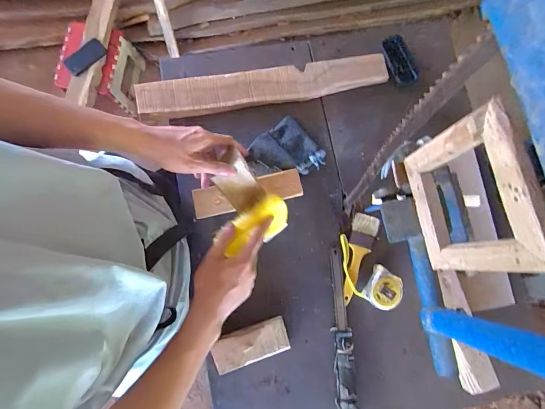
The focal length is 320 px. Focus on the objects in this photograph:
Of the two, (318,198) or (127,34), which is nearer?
(318,198)

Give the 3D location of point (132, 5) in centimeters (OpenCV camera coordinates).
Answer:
(-54.2, -77.2, 125.5)

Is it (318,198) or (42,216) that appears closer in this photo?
(42,216)

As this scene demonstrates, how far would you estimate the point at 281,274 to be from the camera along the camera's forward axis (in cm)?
62.2

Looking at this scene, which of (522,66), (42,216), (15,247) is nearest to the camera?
(522,66)

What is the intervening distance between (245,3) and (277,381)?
1340 millimetres

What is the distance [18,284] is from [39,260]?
0.088 feet

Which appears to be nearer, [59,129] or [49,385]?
[49,385]

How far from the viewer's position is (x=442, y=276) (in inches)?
23.50

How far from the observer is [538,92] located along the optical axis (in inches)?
6.32

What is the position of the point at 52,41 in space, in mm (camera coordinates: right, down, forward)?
(-926, -686, 1363)

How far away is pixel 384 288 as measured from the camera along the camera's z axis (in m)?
0.61

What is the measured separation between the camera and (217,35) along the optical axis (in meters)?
1.36

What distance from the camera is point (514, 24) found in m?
0.17

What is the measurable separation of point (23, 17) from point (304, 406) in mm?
1699

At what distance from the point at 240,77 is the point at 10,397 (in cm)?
60.4

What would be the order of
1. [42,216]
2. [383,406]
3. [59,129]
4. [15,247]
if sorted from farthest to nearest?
[383,406] → [59,129] → [42,216] → [15,247]

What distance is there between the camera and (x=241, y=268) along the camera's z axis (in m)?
0.46

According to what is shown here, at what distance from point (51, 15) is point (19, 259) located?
153.3 cm

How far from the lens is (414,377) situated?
0.61m

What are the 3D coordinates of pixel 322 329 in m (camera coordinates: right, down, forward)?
(0.095, 0.237, 0.611)

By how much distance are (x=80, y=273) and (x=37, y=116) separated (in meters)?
0.22

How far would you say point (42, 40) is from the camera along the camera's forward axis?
1356 mm
